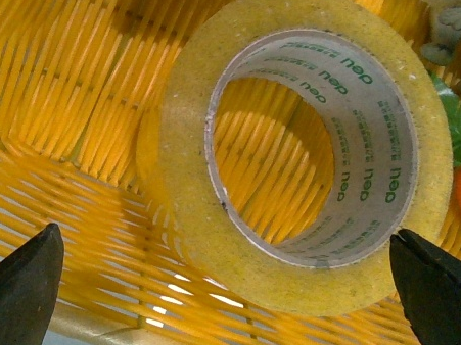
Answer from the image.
> I'm about to grab the tape seen at (310, 42). How wide is it in centimeters? Roughly is fine. Tell me briefly.
11 centimeters or so.
> Report the depth value at the yellow basket. Report lengths in centimeters. Roughly is fine. Tell me briefly.
It's about 17 centimeters away.
> From where this photo was taken, how far away is the tape seen at (310, 42) in centimeters? Roughly is fine. Tell me briefly.
It's roughly 15 centimeters from the lens.
> how far is the yellow basket seen at (30, 33) from the tape seen at (310, 42) in real life
Report lengths in centimeters. Roughly is fine. Tell me briefly.
I get 11 centimeters.
